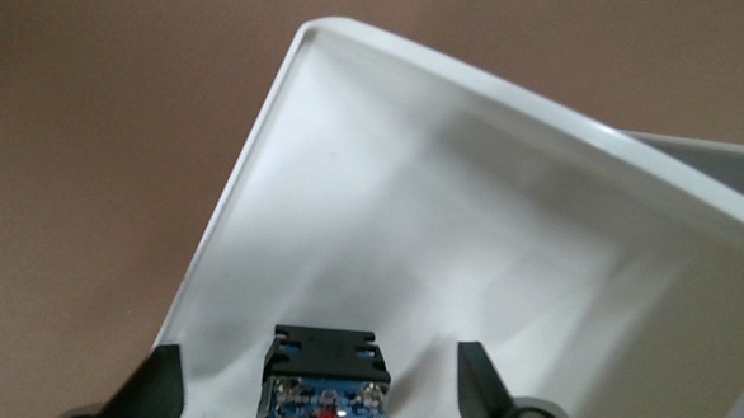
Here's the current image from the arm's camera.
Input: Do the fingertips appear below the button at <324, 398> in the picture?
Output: no
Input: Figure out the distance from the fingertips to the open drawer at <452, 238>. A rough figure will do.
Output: 0.06 meters
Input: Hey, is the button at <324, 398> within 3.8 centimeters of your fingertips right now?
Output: yes
